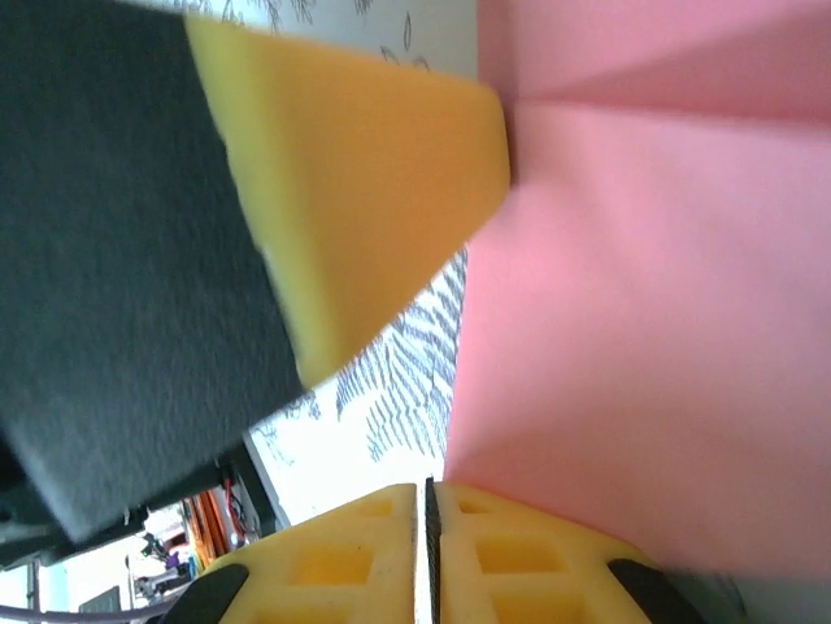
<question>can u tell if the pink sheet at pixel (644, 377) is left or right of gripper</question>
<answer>right</answer>
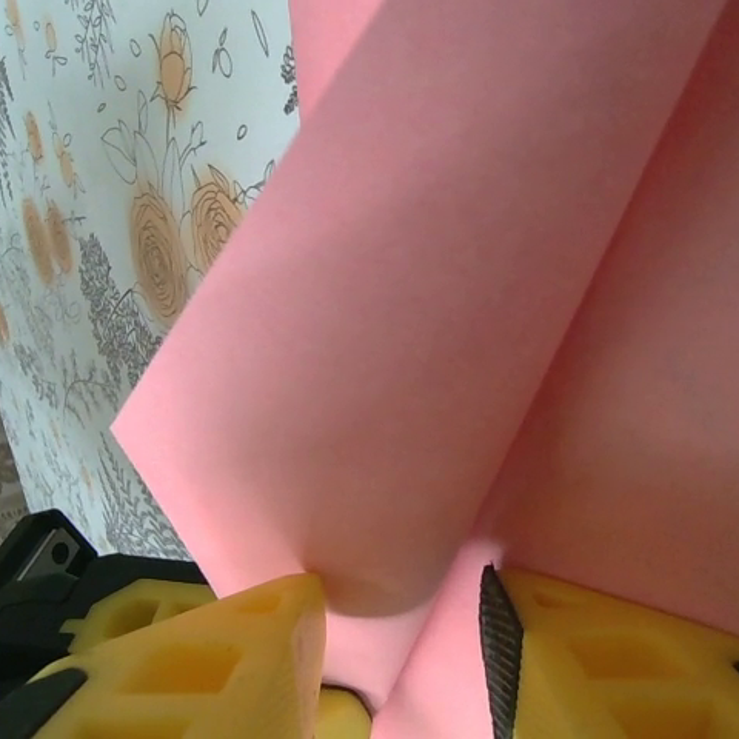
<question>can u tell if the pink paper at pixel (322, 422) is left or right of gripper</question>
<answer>left</answer>
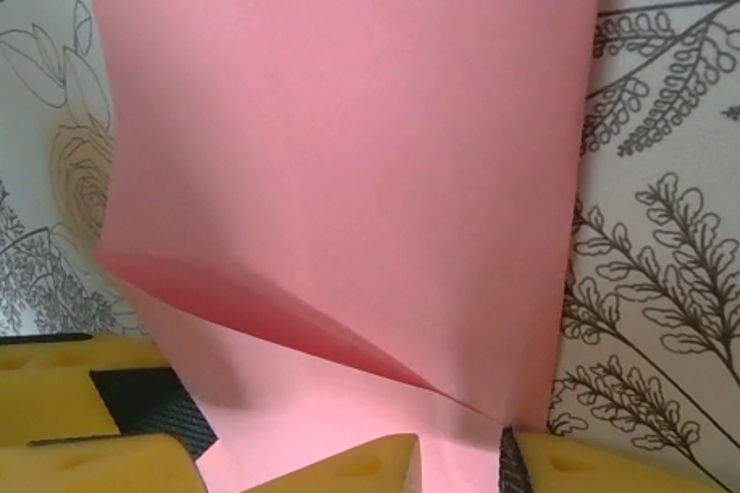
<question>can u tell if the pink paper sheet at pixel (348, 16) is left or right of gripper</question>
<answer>left</answer>
